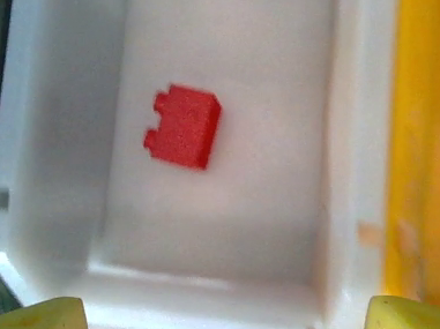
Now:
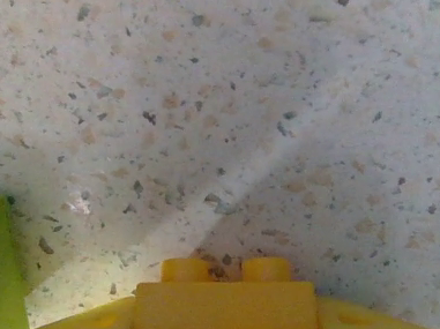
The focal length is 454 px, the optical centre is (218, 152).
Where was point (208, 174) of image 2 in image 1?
out of view
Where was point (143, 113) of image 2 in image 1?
out of view
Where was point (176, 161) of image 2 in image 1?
out of view
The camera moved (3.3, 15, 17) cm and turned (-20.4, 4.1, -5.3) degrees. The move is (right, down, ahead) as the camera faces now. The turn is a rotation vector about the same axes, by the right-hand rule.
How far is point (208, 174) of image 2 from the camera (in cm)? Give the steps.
In image 1: out of view, so can't triangulate
Depth by eye ≈ 8.8 cm
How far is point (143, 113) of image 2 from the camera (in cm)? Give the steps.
In image 1: out of view, so can't triangulate
Depth by eye ≈ 8.6 cm
